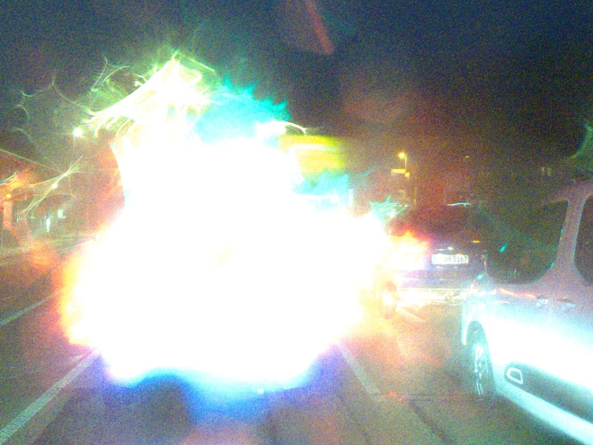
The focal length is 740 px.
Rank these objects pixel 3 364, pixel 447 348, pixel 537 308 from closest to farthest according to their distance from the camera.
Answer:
1. pixel 537 308
2. pixel 3 364
3. pixel 447 348

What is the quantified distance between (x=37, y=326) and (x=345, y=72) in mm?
41024

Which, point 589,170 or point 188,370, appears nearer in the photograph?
point 589,170

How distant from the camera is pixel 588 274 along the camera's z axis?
4.50m

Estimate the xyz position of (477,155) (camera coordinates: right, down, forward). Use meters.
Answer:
(9.06, -3.22, 37.68)

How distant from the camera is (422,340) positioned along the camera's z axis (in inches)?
388

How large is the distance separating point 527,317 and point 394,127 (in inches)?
1765

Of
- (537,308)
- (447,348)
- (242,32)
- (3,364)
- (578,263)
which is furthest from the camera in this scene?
(447,348)

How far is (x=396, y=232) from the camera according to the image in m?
10.9

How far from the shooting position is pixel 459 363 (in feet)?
26.5

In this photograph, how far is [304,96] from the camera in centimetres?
4942

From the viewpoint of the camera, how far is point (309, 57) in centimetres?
4905

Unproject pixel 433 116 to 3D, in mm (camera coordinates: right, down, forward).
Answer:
(8820, -6512, 48374)

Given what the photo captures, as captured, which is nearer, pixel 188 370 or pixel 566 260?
pixel 566 260

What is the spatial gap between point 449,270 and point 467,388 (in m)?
4.21

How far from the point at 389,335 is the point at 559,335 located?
220 inches

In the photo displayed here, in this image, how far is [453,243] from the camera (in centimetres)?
1078

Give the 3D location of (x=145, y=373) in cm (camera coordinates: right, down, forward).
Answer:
(-110, 105, 541)

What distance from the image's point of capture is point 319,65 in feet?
161

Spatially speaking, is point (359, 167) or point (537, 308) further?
point (359, 167)

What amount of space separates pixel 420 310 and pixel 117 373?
6221 millimetres

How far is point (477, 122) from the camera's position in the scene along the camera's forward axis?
127ft

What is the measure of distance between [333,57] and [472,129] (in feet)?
43.5
